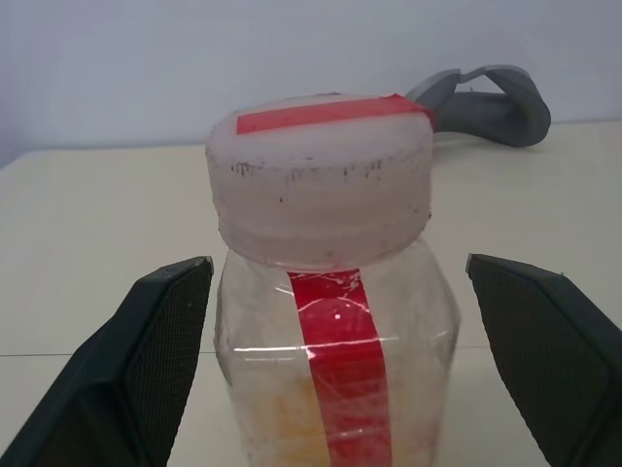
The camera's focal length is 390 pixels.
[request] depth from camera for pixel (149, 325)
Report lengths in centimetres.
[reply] 6.4
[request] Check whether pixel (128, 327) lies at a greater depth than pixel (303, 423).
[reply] nope
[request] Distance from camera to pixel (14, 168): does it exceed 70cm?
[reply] nope
